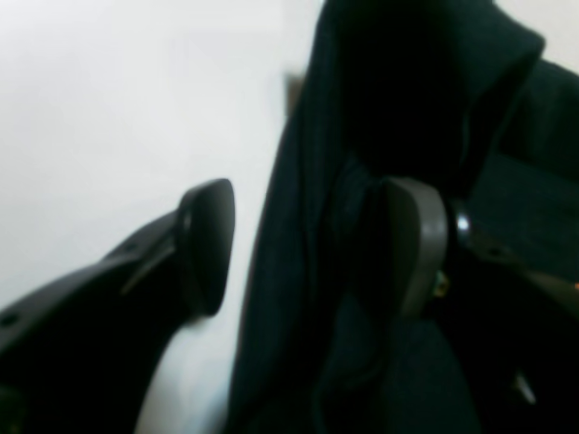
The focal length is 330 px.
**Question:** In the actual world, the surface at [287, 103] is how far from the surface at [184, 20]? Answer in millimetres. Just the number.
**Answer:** 40

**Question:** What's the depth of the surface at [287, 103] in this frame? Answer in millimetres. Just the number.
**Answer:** 117

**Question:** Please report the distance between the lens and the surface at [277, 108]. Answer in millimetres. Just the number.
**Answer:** 118

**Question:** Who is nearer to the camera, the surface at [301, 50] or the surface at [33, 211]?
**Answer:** surface at [33, 211]

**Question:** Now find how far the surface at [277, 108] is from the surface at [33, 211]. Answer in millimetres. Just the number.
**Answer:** 78

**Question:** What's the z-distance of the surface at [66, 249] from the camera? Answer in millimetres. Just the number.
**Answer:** 94

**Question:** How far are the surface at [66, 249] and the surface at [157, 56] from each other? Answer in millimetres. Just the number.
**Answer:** 61

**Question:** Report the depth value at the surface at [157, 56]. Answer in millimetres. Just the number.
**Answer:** 98

